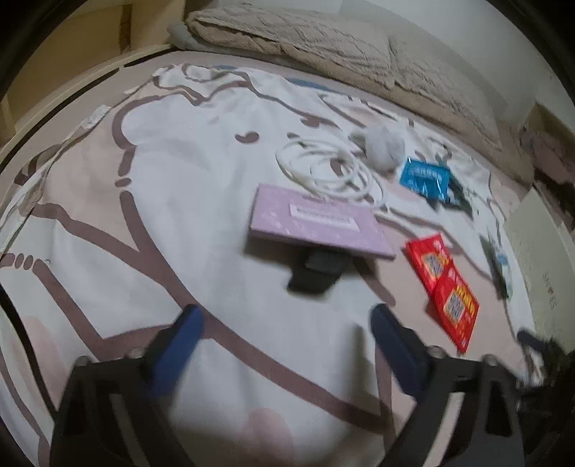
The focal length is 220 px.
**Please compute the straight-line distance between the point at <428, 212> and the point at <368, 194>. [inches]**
3.3

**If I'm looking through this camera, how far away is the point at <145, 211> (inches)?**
4.8

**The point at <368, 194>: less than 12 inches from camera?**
Yes.

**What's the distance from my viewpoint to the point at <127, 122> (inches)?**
6.0

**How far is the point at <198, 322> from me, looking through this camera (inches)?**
3.7

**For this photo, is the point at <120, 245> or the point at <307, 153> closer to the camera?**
point at <120, 245>

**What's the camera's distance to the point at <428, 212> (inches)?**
8.3

